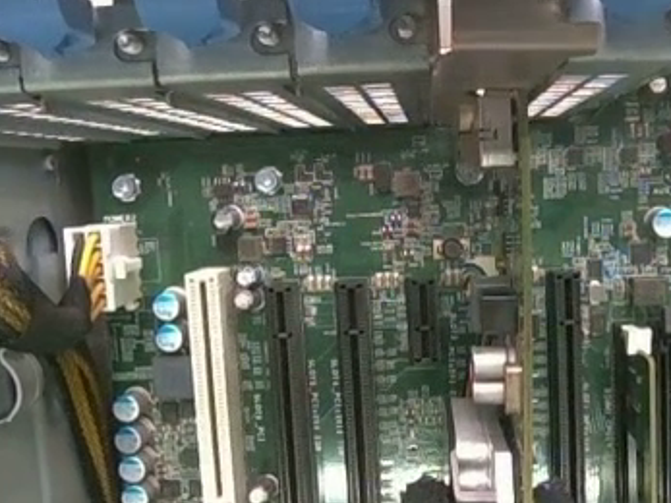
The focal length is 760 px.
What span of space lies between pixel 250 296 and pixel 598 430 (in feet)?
0.36

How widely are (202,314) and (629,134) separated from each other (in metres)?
0.13

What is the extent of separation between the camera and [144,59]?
119 millimetres

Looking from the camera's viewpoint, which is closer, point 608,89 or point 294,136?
point 608,89

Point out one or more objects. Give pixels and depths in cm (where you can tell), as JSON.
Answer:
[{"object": "metal bracket", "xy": [494, 37], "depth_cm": 10.3}, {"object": "gpu", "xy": [482, 451]}]

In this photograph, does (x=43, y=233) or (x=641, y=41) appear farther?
(x=43, y=233)

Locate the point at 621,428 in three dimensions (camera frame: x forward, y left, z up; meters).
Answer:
(0.215, -0.084, -0.052)

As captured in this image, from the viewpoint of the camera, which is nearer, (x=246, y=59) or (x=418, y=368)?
(x=246, y=59)

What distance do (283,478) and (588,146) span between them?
134 millimetres

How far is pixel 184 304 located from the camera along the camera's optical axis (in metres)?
0.23

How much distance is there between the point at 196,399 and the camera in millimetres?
223

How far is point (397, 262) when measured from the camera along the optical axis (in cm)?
22.5

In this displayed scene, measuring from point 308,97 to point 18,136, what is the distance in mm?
85

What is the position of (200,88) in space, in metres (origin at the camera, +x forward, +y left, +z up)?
(0.124, 0.021, 0.026)

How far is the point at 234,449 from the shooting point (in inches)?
8.97

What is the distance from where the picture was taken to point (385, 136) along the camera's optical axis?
0.728ft

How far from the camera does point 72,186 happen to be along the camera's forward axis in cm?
23.8

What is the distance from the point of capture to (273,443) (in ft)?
0.77
